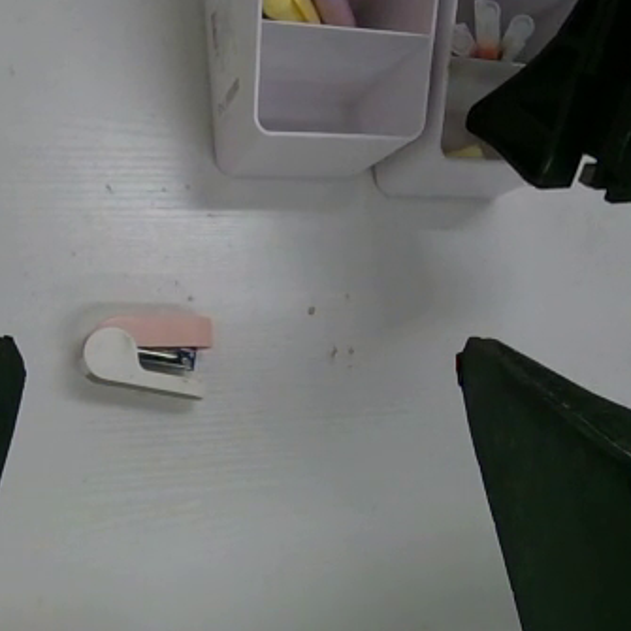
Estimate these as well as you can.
### Would the left arm have the shorter reach to the white-pink stapler at (136, 351), if arms stood at the photo's left and right edges?
A: yes
B: no
A: yes

### Measuring the gap starting at the gripper and ending at the white-pink stapler at (136, 351), which direction would the ruler point, from the camera's view, left or right?
A: left
B: right
A: left

